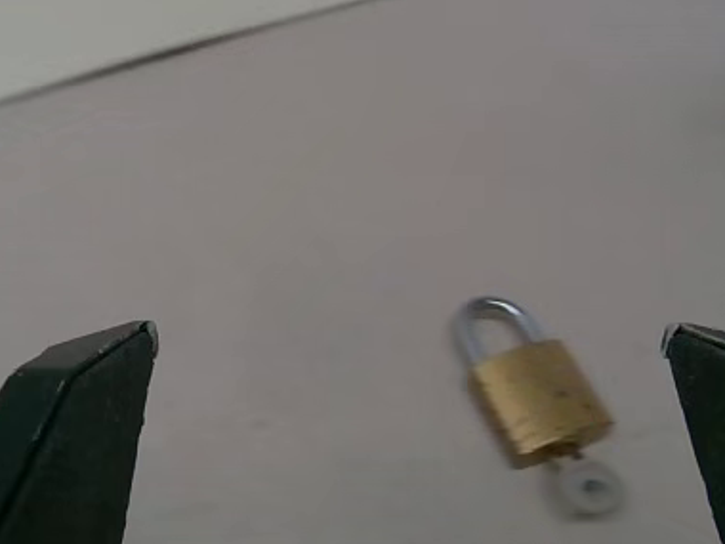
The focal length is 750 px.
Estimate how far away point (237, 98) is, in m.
0.22
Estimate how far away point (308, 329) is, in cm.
16.6
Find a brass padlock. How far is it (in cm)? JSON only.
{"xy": [533, 394], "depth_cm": 15.6}
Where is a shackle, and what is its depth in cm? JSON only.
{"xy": [483, 308], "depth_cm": 17.7}
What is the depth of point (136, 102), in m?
0.22
